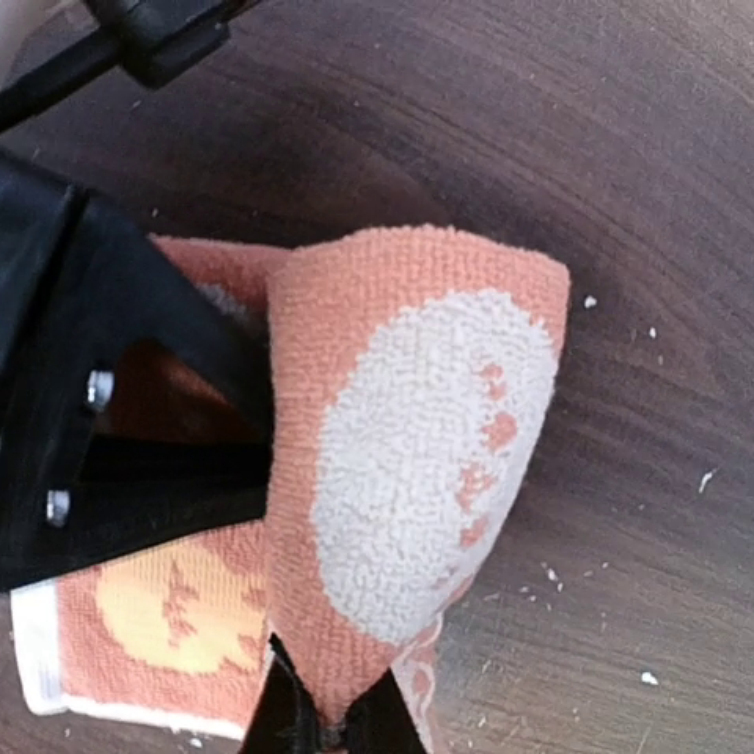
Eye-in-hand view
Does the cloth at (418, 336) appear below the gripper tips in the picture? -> no
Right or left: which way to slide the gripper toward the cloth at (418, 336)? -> right
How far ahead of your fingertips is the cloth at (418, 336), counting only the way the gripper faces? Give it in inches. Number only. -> 0.2
